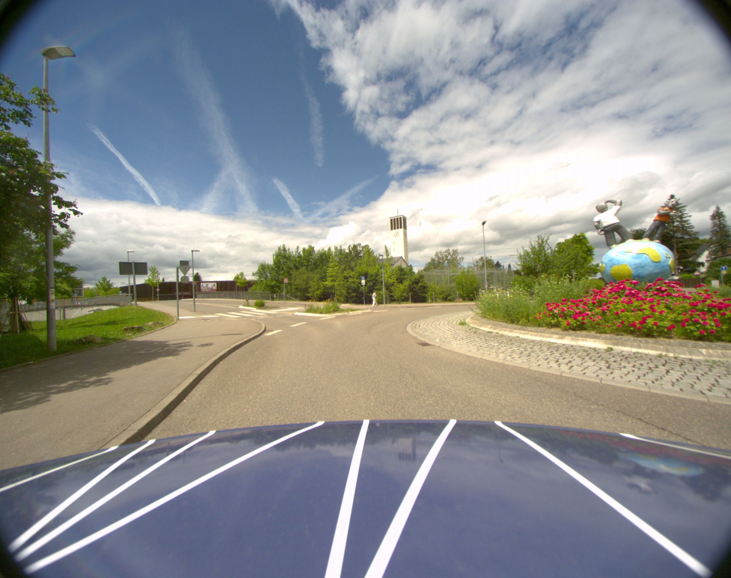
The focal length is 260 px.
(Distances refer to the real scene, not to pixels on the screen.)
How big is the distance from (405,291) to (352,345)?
813 inches

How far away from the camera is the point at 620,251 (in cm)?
926

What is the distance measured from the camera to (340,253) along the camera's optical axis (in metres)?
42.4

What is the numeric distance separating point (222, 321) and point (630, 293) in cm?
1883

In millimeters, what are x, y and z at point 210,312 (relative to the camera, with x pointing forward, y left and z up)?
(21943, 13339, -1790)

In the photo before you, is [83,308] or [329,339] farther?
[83,308]

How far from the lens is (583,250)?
118 ft

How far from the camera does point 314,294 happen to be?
32804 mm

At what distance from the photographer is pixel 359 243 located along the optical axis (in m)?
46.4

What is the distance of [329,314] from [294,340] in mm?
8665

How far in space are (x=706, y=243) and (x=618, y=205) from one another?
318 ft

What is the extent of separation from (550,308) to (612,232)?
5129mm

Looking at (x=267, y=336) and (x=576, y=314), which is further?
(x=267, y=336)

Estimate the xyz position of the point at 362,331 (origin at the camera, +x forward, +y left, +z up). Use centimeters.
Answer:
(1090, 18, -169)

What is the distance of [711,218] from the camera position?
2563 inches

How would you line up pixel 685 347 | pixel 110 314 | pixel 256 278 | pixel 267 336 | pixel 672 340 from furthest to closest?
pixel 256 278 → pixel 110 314 → pixel 267 336 → pixel 672 340 → pixel 685 347

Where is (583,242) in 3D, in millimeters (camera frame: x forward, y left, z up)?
(36318, -30656, 6920)

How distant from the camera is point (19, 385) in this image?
191 inches

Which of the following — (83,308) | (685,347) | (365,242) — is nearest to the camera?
(685,347)

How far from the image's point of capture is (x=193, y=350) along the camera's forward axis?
7578 millimetres

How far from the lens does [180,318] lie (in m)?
17.1

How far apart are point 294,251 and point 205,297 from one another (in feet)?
72.4
